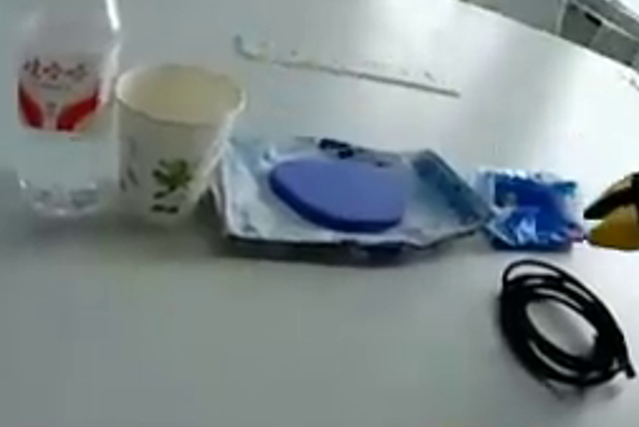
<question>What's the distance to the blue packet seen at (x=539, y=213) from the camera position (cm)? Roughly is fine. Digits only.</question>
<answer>44</answer>
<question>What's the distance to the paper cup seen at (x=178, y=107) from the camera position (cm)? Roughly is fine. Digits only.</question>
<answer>29</answer>
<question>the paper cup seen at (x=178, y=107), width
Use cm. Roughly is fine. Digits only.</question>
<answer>6</answer>
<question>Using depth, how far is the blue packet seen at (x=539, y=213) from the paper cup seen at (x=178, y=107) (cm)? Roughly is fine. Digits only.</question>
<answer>33</answer>
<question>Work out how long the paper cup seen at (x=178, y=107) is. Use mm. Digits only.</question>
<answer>90</answer>
